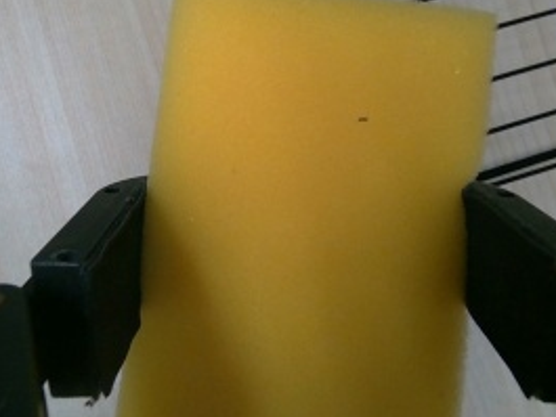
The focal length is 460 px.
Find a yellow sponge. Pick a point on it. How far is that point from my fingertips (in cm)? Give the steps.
Where the fingertips would meet: pixel (291, 198), depth ≈ 11.2 cm
Yellow sponge: pixel (326, 93), depth ≈ 7.9 cm
Ahead = object depth - fingertip depth = 7.9 - 11.2 = -3.3 cm
Right of the fingertips ≈ 0.3 cm
Down from the fingertips ≈ -2.0 cm
Distance = √(ahead² + right² + down²) = √((-3.3)² + 0.3² + (-2.0)²) = 3.9 cm
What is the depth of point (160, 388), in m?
0.082
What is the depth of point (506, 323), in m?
0.072
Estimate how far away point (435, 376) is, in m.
0.079
